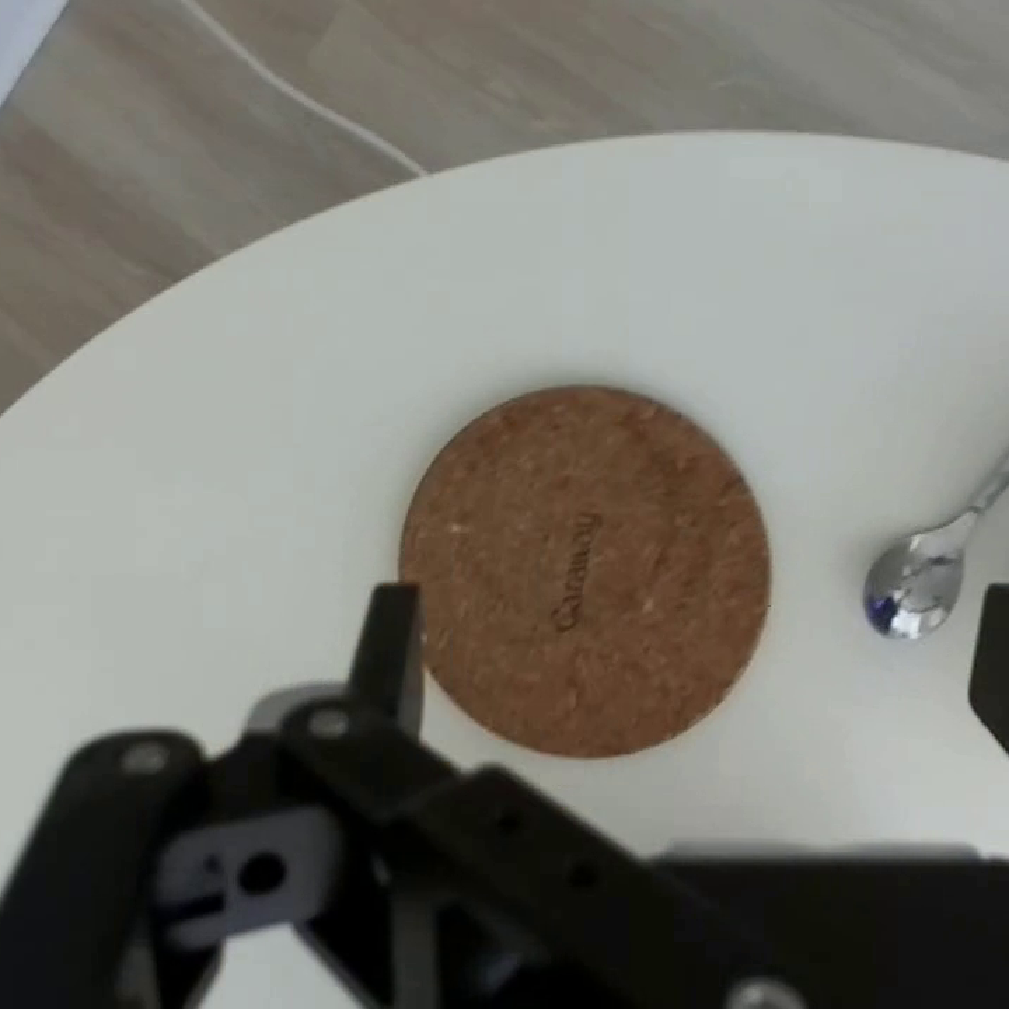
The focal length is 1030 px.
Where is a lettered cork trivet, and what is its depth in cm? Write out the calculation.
Position in the image: (585, 537)
Edges: (538, 393), (639, 749)
Apparent size = sqrt((639 - 538)^2 + (749 - 393)^2) = 370 px
True size ≈ 18.1 cm
Depth = focal length * true size / apparent size = 1030 * 18.1 / 370 = 50.4 cm
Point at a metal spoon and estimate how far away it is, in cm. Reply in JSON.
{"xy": [915, 576], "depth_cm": 46.6}
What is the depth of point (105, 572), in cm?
56.2
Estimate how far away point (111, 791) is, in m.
0.102
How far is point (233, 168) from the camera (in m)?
1.315
